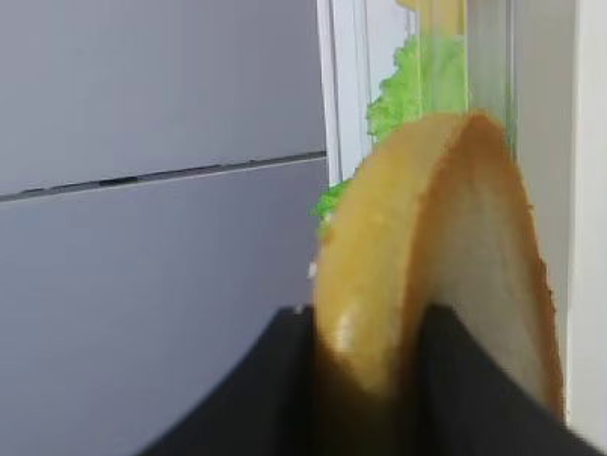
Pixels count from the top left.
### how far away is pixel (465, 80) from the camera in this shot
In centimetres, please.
33.8 centimetres.

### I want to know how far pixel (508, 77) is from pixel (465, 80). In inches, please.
0.8 inches.

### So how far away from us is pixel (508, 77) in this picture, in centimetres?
33.4 centimetres.

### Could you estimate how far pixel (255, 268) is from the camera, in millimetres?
965 millimetres.

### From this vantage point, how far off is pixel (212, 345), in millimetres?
985 millimetres.

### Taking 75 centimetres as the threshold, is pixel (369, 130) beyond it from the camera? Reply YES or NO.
NO.

